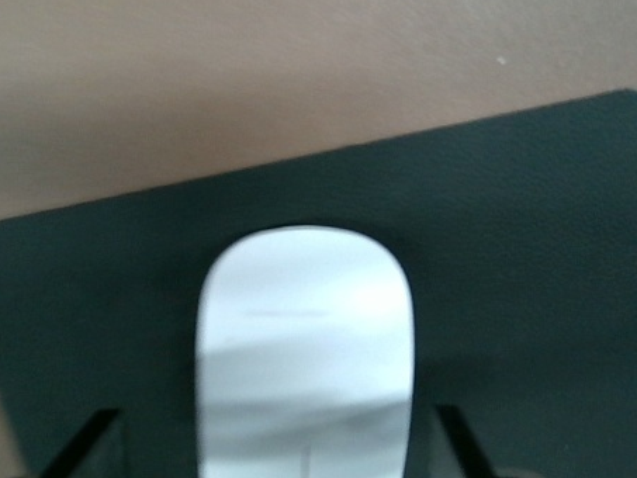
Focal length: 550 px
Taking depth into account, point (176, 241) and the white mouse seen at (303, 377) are 52 mm apart.
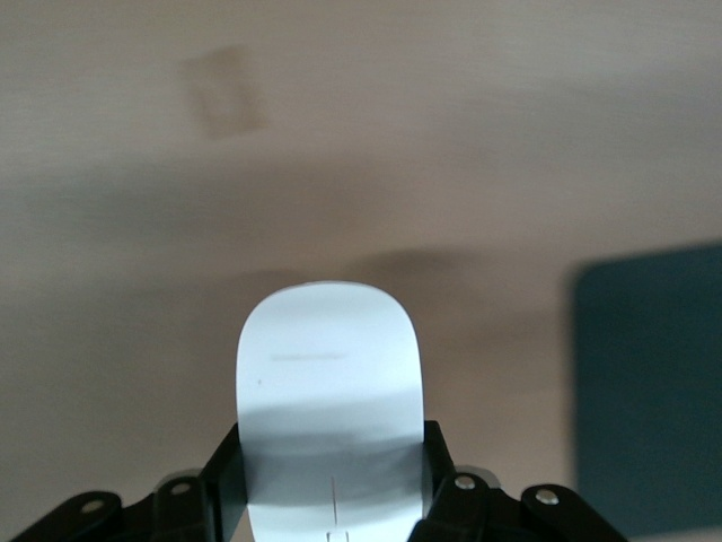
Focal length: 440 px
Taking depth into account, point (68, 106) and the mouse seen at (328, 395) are 140 mm apart.
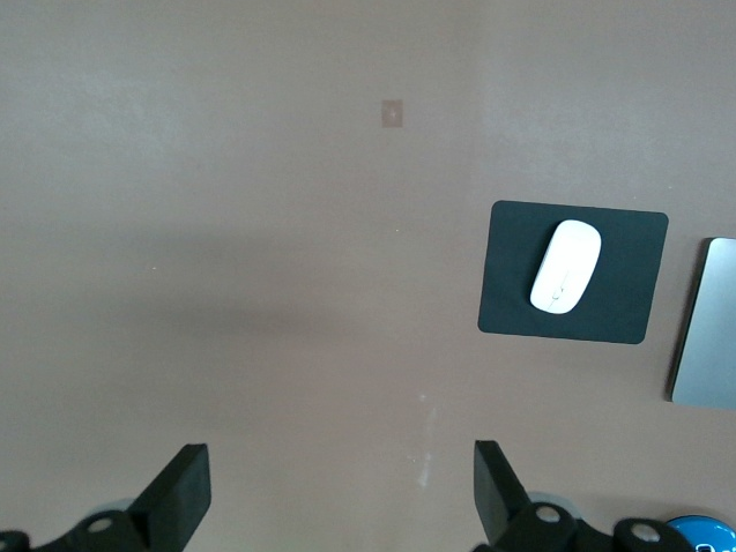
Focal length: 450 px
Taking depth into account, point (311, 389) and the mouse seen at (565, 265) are 349 mm apart.
